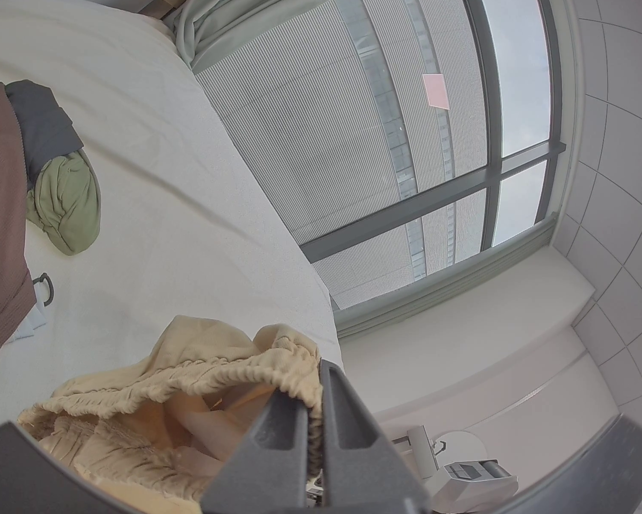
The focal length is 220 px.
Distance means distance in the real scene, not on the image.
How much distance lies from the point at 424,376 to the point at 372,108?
2134 mm

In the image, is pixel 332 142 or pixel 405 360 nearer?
pixel 332 142

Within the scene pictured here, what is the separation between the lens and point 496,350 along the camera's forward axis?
5.282 ft

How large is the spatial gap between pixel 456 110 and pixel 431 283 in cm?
137.0

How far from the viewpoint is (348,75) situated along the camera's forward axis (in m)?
0.926

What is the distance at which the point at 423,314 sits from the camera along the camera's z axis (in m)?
2.097

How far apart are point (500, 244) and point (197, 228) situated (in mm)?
2454

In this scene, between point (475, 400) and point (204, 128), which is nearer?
point (204, 128)

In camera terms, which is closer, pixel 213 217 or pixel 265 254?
pixel 213 217

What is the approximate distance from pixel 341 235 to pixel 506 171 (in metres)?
1.407

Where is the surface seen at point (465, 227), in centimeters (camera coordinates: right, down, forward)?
(122.0, -23.8, 166.8)

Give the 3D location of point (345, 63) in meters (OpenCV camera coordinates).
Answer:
(0.137, -0.968, 0.883)

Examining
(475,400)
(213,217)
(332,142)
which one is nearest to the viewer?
(213,217)

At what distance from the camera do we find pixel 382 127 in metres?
1.153

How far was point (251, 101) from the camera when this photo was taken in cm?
93.1

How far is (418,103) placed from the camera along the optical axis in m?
1.070

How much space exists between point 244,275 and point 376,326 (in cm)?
178.7

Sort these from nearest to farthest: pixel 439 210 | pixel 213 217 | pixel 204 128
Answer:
pixel 213 217
pixel 204 128
pixel 439 210

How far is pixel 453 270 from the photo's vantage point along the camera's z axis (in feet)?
6.022

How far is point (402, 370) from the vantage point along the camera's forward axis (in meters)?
1.877

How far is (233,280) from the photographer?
1.780 feet

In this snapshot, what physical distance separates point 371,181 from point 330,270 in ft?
2.283

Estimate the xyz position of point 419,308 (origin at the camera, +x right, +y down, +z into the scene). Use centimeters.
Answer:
(95.2, 49.8, 203.2)
